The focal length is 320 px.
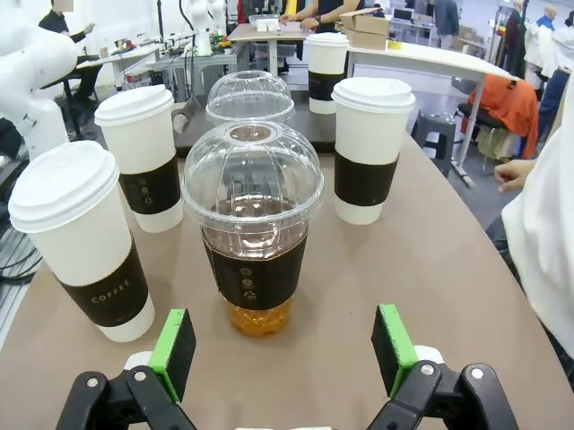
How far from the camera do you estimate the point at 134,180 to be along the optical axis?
1.066 feet

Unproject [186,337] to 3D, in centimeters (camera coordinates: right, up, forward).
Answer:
(-4.0, -4.5, 12.1)

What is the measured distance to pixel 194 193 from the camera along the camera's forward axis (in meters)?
0.18

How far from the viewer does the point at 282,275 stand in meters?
0.22

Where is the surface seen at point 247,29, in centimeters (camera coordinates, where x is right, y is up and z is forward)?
(-32.2, 158.7, 230.0)

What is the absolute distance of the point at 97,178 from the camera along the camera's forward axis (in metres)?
0.18

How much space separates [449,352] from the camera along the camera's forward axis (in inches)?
10.15

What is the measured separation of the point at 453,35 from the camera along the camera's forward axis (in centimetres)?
483.5

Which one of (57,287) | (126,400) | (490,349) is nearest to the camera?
(126,400)

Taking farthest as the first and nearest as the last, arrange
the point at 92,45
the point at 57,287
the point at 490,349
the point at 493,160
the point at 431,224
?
the point at 493,160
the point at 92,45
the point at 431,224
the point at 57,287
the point at 490,349

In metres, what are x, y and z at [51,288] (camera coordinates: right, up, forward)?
(-0.277, -0.076, 0.305)

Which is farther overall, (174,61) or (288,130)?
(174,61)

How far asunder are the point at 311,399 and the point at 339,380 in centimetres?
2.9

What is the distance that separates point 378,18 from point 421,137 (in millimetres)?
989

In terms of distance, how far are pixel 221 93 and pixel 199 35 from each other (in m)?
2.10

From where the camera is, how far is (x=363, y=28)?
1.44m

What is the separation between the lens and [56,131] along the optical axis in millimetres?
584

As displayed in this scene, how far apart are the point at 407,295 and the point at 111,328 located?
285 mm

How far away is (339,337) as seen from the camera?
10.89 inches

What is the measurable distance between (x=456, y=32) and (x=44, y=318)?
680.2cm

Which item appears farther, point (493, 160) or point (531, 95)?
point (493, 160)

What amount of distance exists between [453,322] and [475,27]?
22.356 ft

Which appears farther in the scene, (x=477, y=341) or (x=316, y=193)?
(x=477, y=341)
